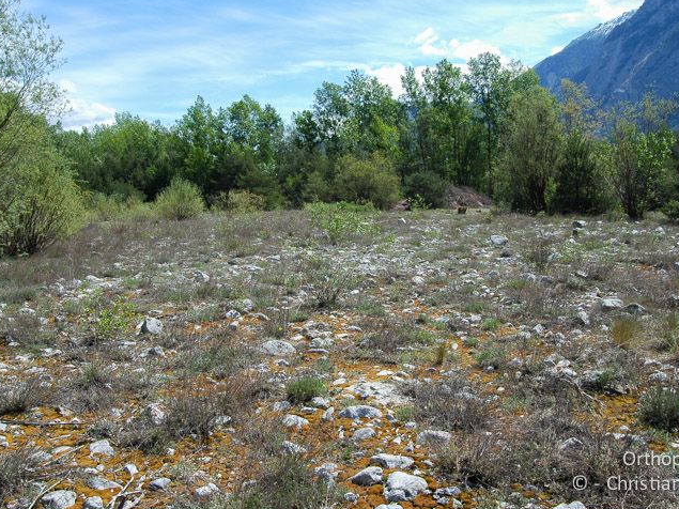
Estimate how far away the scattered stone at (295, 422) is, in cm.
467.6
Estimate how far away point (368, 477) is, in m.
3.775
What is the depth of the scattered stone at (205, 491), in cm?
363.5
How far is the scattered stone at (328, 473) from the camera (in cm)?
385.7
